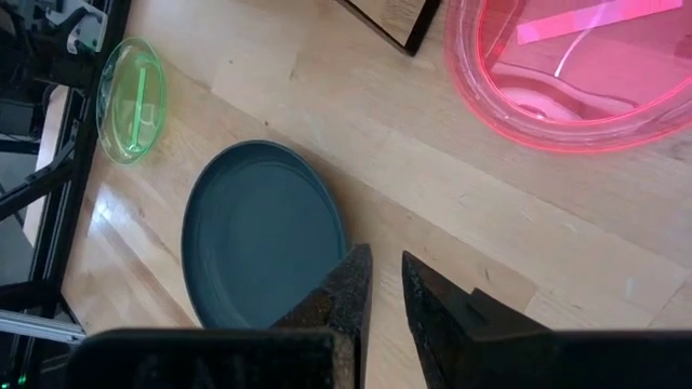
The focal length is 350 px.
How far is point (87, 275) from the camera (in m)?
0.52
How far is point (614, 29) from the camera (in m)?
0.19
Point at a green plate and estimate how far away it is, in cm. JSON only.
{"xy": [131, 101], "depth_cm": 44.7}
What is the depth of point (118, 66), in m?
0.46
